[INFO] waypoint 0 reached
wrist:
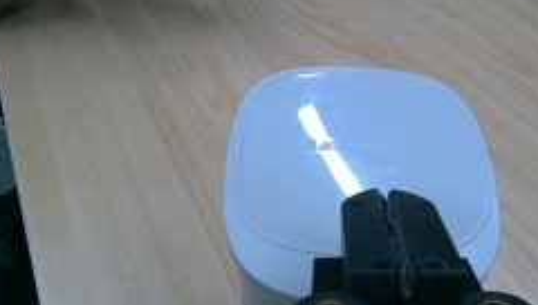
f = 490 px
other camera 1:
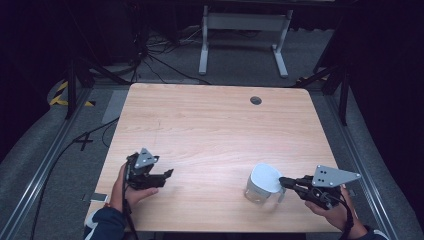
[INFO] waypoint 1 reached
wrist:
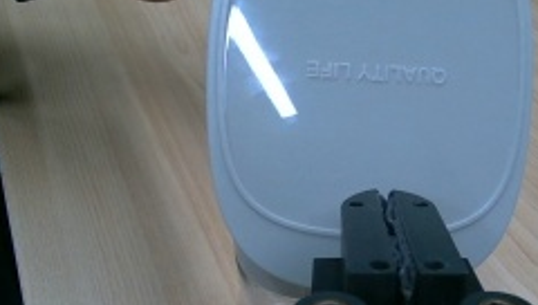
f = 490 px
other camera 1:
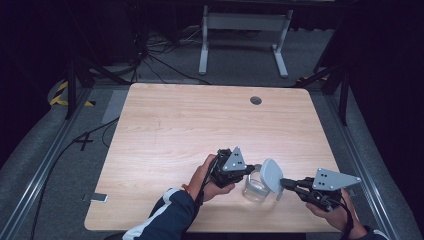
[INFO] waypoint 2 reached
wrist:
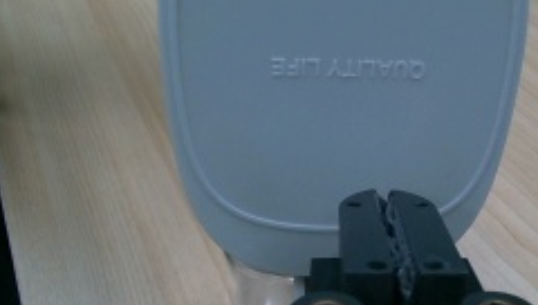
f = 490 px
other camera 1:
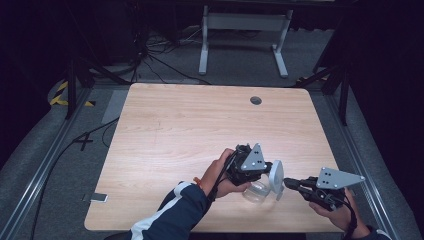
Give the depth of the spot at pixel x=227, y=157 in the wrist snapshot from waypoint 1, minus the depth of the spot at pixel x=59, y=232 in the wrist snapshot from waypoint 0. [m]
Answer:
-0.150 meters
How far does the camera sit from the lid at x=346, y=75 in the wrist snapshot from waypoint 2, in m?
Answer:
approximately 0.115 meters
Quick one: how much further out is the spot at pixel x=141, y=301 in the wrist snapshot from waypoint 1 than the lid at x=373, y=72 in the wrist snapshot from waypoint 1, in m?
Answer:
approximately 0.101 meters
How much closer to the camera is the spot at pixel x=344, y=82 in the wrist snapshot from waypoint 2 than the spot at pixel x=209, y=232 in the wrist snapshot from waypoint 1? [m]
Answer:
0.140 meters
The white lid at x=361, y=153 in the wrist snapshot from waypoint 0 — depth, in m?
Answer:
approximately 0.160 meters
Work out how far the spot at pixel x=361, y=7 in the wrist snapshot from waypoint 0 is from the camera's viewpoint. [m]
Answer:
approximately 0.445 meters
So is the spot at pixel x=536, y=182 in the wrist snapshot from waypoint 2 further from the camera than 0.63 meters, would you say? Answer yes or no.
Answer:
no
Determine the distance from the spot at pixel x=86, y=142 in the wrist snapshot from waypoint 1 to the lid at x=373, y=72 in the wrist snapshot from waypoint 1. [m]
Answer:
approximately 0.225 meters
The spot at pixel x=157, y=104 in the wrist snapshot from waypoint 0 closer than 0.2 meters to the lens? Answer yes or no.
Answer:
no
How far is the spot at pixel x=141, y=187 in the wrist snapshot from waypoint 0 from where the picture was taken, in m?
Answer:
approximately 0.295 meters
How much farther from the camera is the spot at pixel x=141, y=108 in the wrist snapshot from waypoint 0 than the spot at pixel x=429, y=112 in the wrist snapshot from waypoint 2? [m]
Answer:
0.225 meters
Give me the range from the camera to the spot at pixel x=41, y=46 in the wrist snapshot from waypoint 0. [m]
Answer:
approximately 0.409 meters
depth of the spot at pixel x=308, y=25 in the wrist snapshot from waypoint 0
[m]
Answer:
approximately 0.425 meters
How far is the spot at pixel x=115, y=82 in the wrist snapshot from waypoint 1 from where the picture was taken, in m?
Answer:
approximately 0.351 meters
